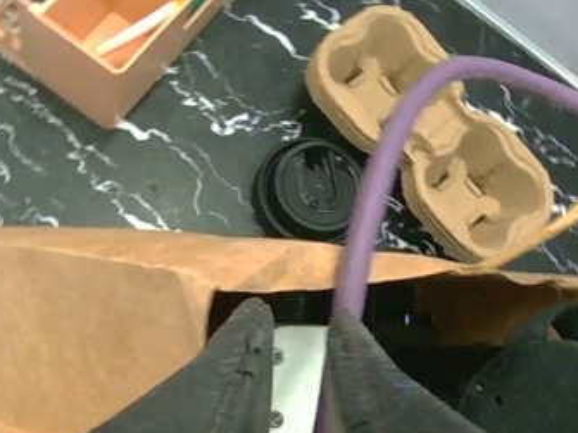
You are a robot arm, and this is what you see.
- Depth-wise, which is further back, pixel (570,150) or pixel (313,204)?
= pixel (570,150)
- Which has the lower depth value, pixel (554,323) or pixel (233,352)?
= pixel (233,352)
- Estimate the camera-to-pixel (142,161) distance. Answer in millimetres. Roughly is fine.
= 552
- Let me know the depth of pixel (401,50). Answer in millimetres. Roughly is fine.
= 588
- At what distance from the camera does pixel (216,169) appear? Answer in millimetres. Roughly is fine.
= 566
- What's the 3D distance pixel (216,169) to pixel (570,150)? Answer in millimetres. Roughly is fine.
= 327
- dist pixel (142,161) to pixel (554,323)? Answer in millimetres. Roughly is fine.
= 385
